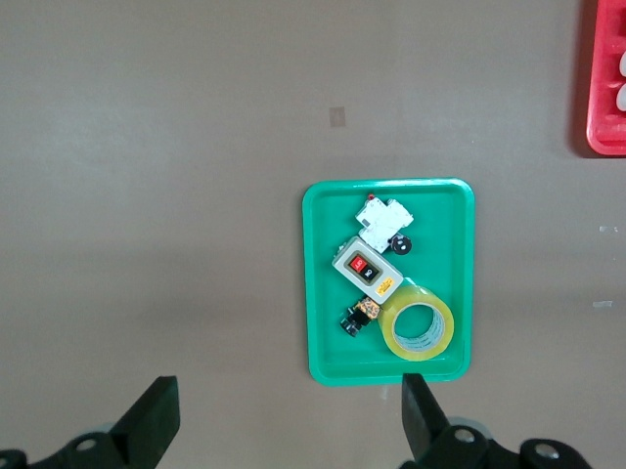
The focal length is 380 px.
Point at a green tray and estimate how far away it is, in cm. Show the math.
Position in the image: (328, 294)
Edge pixels: (387, 180), (392, 383)
Apparent size = sqrt((392 - 387)^2 + (383 - 180)^2) = 203 px
Real size: about 33.4 cm
Depth = focal length * real size / apparent size = 380 * 33.4 / 203 = 62.5 cm
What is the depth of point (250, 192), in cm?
60.2
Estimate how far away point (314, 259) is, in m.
0.591
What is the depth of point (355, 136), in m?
0.590
